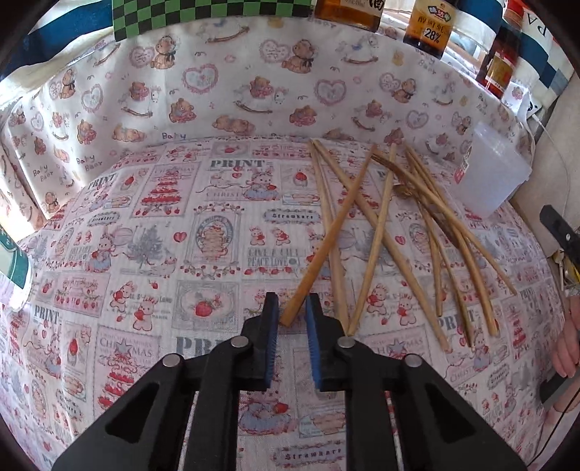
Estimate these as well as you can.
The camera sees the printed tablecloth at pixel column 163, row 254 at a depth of 0.141 m.
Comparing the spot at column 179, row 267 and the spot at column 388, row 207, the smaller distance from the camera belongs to the spot at column 179, row 267.
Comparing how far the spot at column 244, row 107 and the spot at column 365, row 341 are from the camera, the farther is the spot at column 244, row 107.
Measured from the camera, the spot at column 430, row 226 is 0.183 m away.
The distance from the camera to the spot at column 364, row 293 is 0.140 m.
